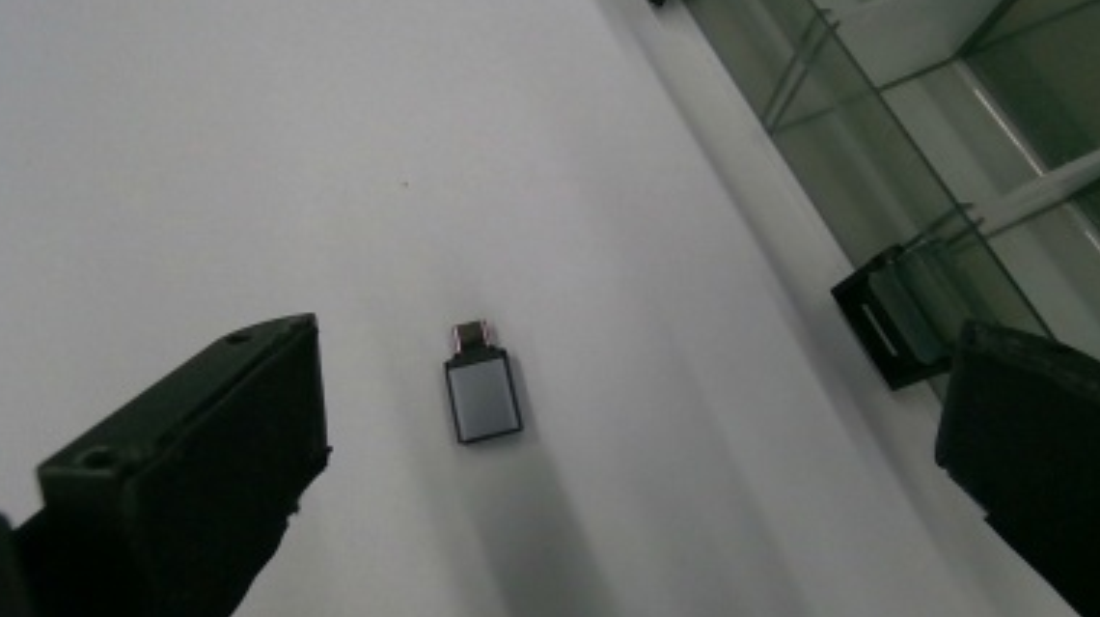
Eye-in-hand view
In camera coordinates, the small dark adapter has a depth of 14cm.
